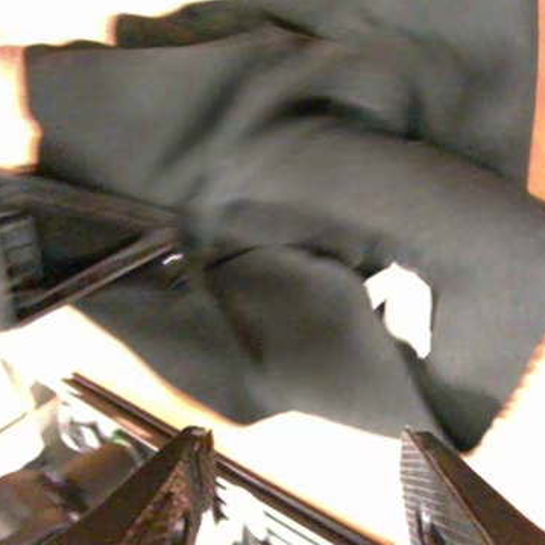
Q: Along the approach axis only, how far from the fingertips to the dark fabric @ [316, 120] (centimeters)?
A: Estimated 13.5 centimeters.
